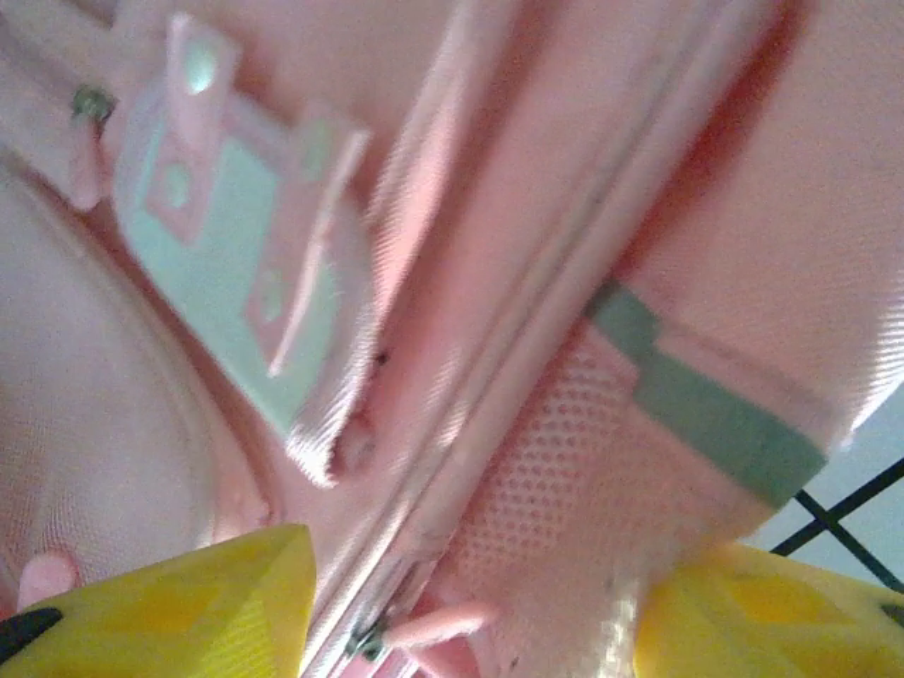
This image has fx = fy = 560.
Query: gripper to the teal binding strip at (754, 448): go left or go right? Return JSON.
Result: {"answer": "right"}
